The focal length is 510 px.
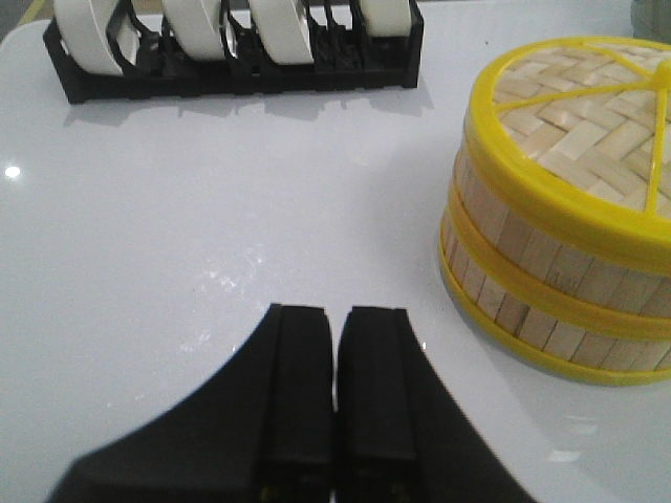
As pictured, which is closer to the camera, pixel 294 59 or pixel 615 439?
pixel 615 439

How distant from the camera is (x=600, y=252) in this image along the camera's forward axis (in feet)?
0.914

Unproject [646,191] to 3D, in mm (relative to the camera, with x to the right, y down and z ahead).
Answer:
(163, -20, 274)

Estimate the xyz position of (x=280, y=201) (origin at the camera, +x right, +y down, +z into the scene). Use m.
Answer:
(-0.052, -0.025, 0.480)

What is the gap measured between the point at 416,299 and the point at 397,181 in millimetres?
141

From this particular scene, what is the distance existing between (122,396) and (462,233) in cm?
25.6

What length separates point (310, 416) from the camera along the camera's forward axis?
0.080 meters

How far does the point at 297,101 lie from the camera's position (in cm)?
59.7

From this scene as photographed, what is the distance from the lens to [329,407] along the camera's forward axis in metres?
0.083

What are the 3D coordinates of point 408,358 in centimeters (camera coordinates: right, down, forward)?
(1.3, 2.4, 9.6)

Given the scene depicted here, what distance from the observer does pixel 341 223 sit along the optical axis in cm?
45.9

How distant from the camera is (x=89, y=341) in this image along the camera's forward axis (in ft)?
1.226

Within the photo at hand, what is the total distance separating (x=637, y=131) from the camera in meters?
0.300

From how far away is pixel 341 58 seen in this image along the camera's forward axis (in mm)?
618

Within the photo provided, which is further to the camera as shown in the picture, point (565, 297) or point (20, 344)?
point (20, 344)

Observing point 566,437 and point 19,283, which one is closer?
point 566,437

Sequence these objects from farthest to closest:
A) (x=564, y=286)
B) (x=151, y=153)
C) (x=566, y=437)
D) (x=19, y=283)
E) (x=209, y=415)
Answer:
1. (x=151, y=153)
2. (x=19, y=283)
3. (x=566, y=437)
4. (x=564, y=286)
5. (x=209, y=415)

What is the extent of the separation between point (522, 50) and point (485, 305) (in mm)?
191

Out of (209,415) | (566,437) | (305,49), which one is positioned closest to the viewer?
(209,415)

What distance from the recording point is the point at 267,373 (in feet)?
0.286

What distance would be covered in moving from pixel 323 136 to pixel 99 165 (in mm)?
228

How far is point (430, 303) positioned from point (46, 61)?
1.900ft

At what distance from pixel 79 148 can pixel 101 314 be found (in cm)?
22.5
